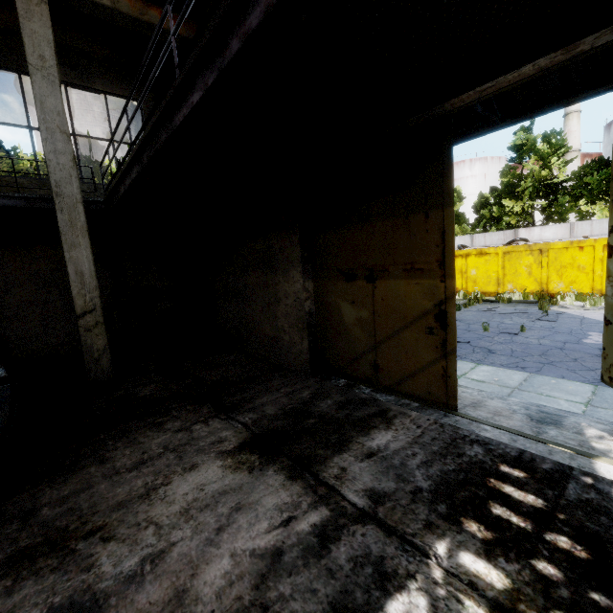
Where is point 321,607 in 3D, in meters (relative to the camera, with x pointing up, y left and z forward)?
(-1.97, -0.10, 2.01)

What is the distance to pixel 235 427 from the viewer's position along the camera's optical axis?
4.38 metres

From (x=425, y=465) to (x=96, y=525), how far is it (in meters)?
3.26

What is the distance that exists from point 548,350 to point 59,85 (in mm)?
12149

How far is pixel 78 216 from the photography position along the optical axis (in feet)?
20.3

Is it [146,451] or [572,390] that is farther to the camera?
[572,390]

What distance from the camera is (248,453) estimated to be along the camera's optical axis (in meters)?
3.74

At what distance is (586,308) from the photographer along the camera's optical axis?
11.7m

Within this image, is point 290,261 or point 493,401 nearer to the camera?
point 493,401

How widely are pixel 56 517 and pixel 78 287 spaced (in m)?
4.65

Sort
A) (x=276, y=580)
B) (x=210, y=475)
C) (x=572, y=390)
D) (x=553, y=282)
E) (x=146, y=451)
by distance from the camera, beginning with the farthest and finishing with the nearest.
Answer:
1. (x=553, y=282)
2. (x=572, y=390)
3. (x=146, y=451)
4. (x=210, y=475)
5. (x=276, y=580)

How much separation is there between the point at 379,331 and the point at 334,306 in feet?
3.53

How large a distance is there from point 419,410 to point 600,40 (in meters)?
4.26

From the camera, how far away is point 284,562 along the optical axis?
233cm

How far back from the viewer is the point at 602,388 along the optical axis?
545 centimetres

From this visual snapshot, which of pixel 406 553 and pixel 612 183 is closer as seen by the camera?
pixel 406 553

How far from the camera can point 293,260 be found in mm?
6004

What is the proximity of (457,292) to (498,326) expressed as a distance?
7.85 meters

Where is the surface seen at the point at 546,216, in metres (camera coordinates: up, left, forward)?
(6.74, -18.07, 23.08)

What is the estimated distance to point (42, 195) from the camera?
245 inches

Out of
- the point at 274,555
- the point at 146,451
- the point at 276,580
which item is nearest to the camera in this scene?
the point at 276,580

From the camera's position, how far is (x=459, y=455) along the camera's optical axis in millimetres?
3379

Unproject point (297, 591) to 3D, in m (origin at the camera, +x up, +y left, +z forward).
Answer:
(-1.97, 0.06, 2.12)
